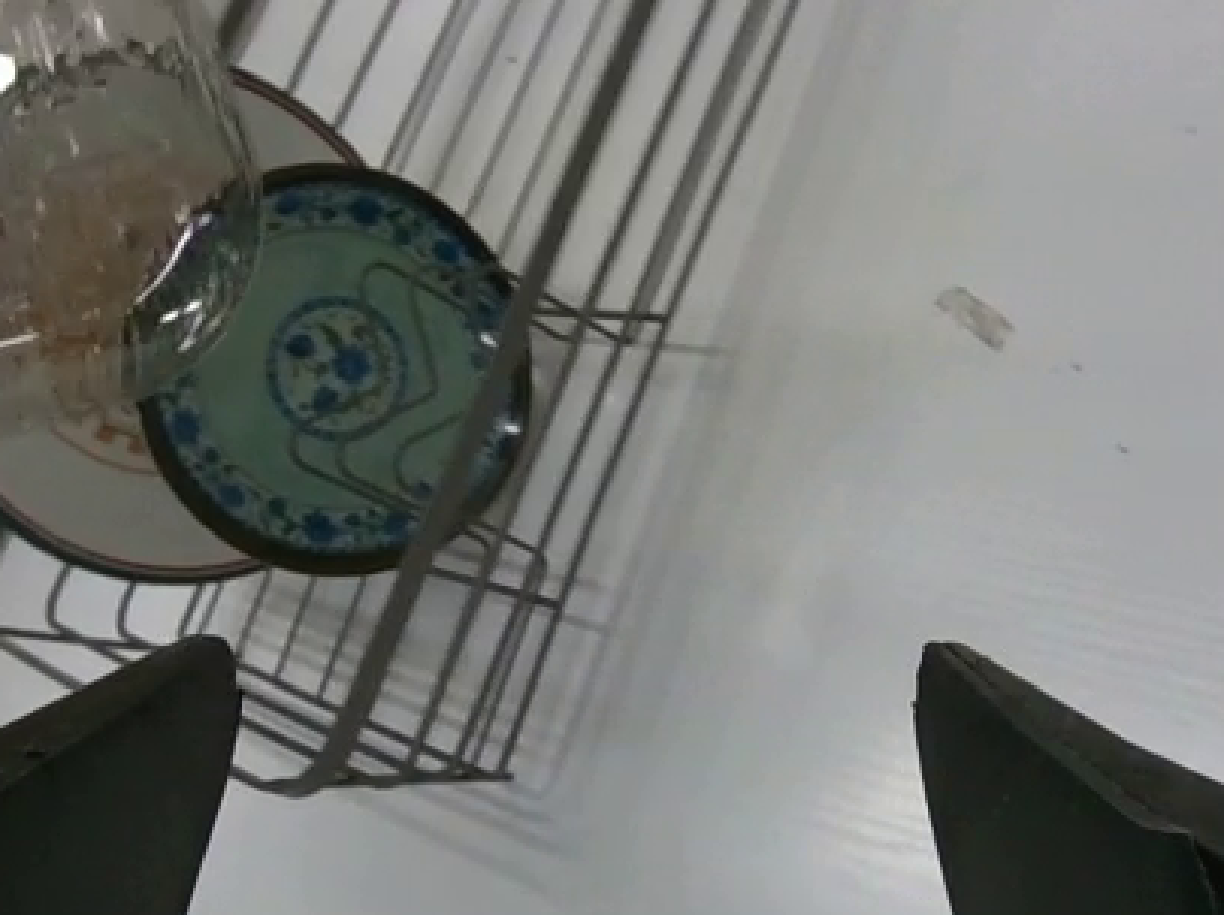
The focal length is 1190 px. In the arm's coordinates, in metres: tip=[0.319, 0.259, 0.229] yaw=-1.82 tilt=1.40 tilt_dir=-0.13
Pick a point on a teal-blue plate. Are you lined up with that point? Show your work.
Teal-blue plate: pixel (309, 427)
Going straight down, the gripper lands at: (1076, 910)
Error right in the image ≈ -0.222 m
Error up in the image ≈ 0.182 m
Image right, in the arm's axes = (cos(yaw), sin(yaw)) = (cos(-1.82), sin(-1.82)) = (-0.247, -0.969)
Image up, in the arm's axes = (-sin(yaw), cos(yaw)) = (0.969, -0.247)
Move = error right × image right + error up × image up = -0.222 × (-0.247, -0.969) + 0.182 × (0.969, -0.247) = (0.231, 0.170) m
Goal = tip + move = (0.319, 0.259) + (0.231, 0.170) = (0.550, 0.429) m
Length of the move = √(0.231² + 0.170²) = 0.287 m
Lined up (within 0.02 m)? 0.287 ≥ 0.02, so no
